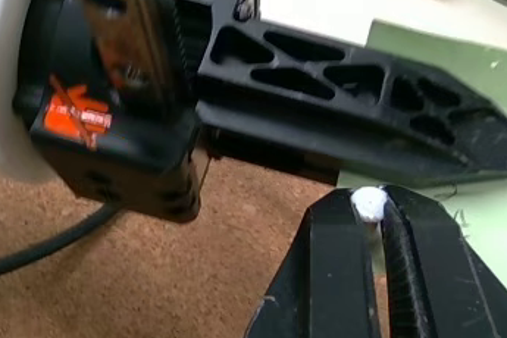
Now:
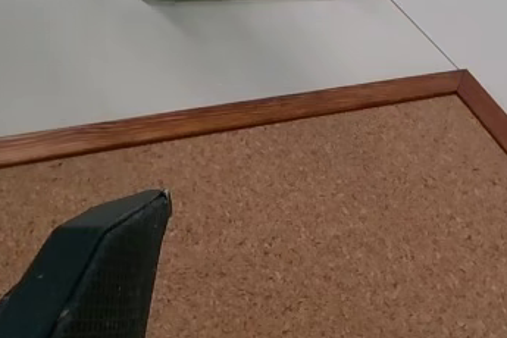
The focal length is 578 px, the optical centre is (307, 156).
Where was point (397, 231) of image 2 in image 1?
hidden
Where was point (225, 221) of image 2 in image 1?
hidden
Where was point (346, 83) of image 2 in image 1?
hidden
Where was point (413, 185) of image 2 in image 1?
hidden
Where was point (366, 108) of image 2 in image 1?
hidden
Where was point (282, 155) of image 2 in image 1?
hidden
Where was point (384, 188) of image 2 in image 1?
hidden
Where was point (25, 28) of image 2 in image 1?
out of view
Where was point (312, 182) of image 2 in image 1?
hidden
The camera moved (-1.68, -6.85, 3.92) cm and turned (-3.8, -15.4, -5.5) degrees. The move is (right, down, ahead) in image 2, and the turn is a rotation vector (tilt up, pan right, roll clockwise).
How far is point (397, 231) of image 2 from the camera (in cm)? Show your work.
Same point in image 1: hidden, so can't triangulate
Depth ≈ 25.0 cm
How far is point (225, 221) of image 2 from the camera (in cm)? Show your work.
Same point in image 1: hidden, so can't triangulate
Depth ≈ 24.3 cm
